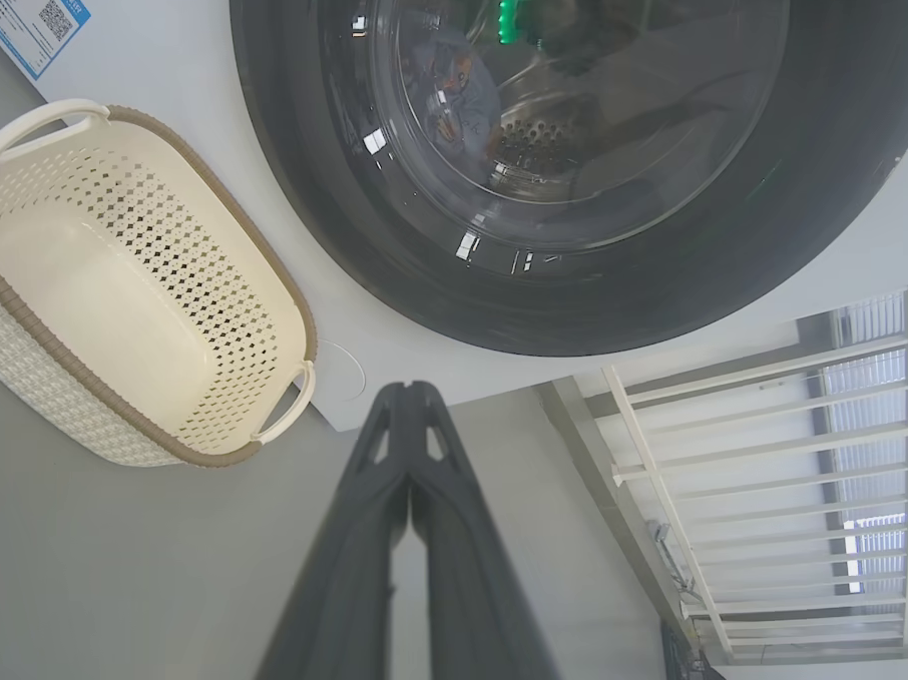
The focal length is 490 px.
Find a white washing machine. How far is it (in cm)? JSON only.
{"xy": [575, 162], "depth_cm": 43.2}
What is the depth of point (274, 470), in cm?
58.9
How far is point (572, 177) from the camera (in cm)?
43.6
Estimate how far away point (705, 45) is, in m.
0.341
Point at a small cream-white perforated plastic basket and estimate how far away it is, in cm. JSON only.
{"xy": [112, 287], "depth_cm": 49.0}
